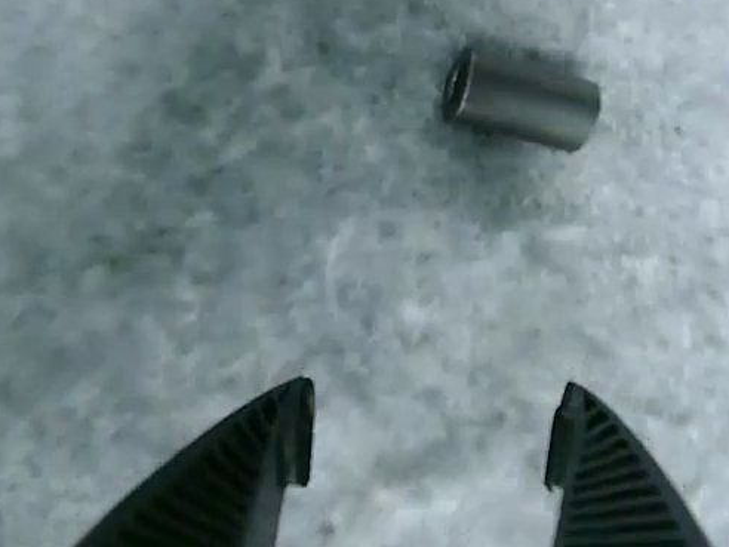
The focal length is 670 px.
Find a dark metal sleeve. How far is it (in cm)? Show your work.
Pixel: (494, 92)
Edge pixels: (446, 81), (596, 118)
Span in the image = √((596 - 446)² + (118 - 81)²) = 154 px
True span ≈ 3.5 cm
Distance = focal length · true span / span in the image = 670 · 3.5 / 154 = 15.2 cm
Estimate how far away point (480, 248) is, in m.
0.164
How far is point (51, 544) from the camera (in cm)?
14.8
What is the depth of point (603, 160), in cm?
16.9
